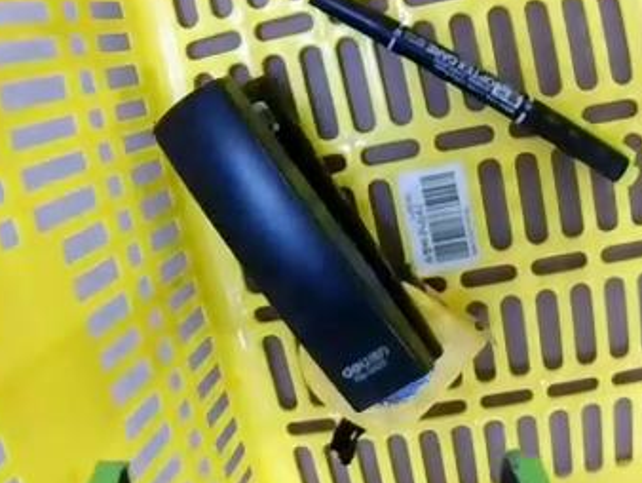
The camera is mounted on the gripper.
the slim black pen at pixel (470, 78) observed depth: 22.6cm.
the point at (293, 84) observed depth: 24.9cm.
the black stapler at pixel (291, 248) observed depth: 20.2cm.
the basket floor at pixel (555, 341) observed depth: 26.2cm.
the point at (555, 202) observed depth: 24.7cm.
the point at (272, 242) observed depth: 20.2cm.
